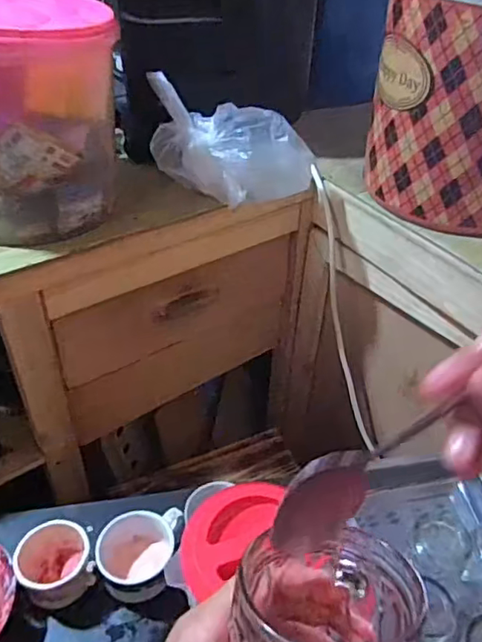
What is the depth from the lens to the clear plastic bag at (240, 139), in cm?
76.6
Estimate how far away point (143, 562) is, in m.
0.623
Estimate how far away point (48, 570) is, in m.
0.611
